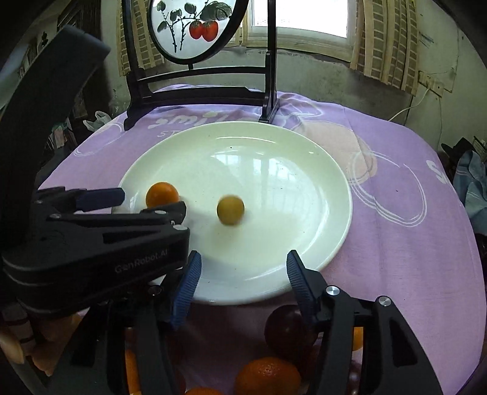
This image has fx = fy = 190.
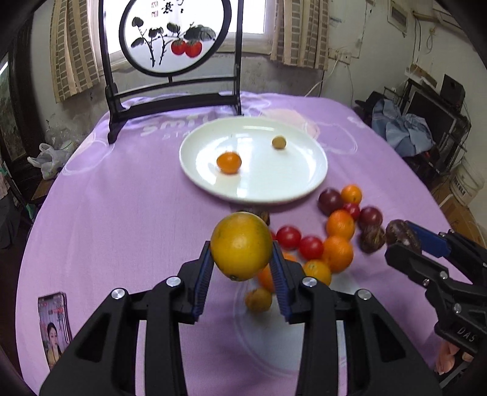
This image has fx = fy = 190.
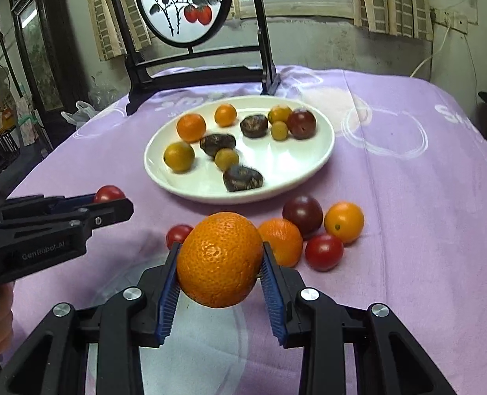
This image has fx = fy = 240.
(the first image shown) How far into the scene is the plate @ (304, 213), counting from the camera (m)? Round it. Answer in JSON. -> {"value_m": 0.19}
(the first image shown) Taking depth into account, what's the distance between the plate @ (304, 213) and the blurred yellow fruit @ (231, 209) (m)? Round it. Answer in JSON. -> {"value_m": 0.08}
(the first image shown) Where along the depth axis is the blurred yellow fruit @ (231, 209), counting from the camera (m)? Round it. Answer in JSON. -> {"value_m": 0.17}
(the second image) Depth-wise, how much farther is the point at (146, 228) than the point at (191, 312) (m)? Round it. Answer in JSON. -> {"value_m": 0.17}
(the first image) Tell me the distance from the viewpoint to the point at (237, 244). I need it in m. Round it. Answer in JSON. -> {"value_m": 0.17}
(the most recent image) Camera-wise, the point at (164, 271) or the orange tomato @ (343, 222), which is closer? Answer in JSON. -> {"value": "point at (164, 271)"}
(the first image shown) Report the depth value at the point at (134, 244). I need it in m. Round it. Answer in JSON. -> {"value_m": 0.06}
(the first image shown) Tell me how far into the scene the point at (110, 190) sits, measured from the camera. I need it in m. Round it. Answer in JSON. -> {"value_m": 0.14}
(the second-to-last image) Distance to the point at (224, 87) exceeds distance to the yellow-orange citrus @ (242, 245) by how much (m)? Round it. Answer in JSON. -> {"value_m": 0.87}
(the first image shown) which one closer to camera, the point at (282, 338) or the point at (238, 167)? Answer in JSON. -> {"value": "point at (282, 338)"}
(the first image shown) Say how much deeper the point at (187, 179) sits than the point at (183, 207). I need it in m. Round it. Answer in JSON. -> {"value_m": 0.08}
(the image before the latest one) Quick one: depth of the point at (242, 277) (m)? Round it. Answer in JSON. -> {"value_m": 0.10}
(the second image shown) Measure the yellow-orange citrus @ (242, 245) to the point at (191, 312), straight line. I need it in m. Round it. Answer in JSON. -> {"value_m": 0.04}
